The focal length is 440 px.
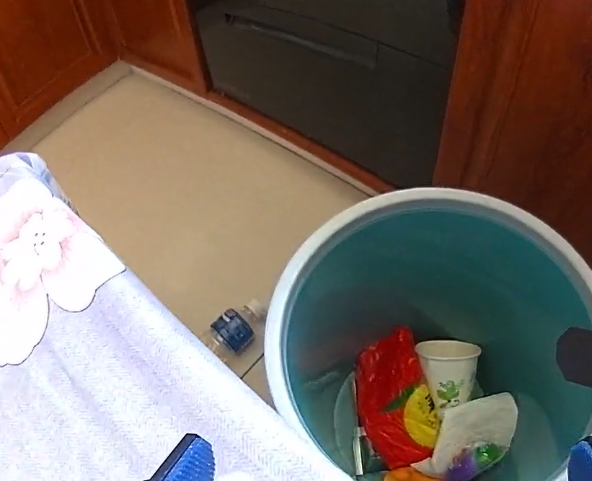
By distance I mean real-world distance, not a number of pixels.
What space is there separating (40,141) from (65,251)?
118.7cm

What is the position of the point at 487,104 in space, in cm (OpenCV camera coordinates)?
(22.3, -17.4, 49.1)

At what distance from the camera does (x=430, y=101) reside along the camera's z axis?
0.563 m

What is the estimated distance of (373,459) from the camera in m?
0.414

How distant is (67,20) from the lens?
1.052 m

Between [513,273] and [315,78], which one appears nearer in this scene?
[513,273]

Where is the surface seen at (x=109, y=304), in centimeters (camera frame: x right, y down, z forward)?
(-10.8, 3.2, 23.6)

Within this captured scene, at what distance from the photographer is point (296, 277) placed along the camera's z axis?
286 millimetres

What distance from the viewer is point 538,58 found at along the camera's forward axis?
1.297 ft

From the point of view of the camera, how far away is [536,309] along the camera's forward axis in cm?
32.1

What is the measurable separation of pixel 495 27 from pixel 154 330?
1.430ft

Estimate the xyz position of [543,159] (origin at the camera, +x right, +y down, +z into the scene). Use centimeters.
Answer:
(29.2, -11.0, 47.4)

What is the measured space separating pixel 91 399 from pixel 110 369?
0.019 meters

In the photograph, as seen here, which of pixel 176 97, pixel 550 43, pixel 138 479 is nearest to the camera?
pixel 138 479

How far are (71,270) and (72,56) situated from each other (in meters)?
1.191

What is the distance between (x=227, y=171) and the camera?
99.0cm

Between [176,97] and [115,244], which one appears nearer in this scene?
[115,244]

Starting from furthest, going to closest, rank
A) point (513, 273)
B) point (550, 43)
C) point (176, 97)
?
point (176, 97)
point (550, 43)
point (513, 273)

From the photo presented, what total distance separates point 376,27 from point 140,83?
970mm

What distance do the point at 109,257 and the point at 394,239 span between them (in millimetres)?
208

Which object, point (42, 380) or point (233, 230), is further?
point (233, 230)

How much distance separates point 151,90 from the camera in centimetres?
124.4

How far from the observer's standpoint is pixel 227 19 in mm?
773
